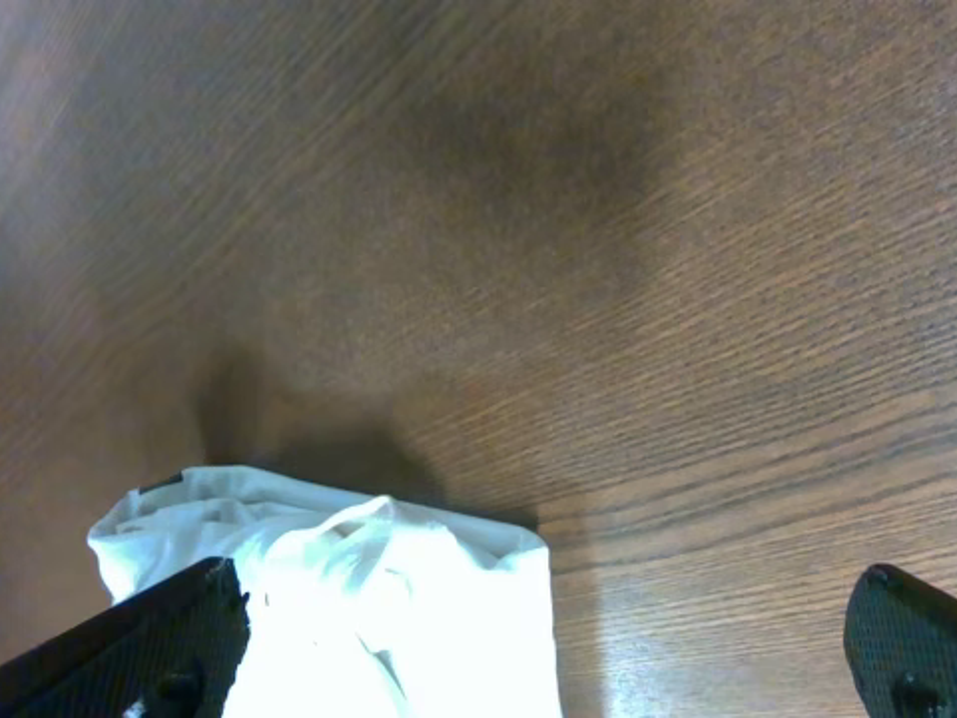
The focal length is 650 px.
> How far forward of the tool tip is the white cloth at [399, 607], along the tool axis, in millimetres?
Roughly 91 millimetres.
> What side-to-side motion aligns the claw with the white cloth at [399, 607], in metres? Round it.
0.05 metres left, roughly.
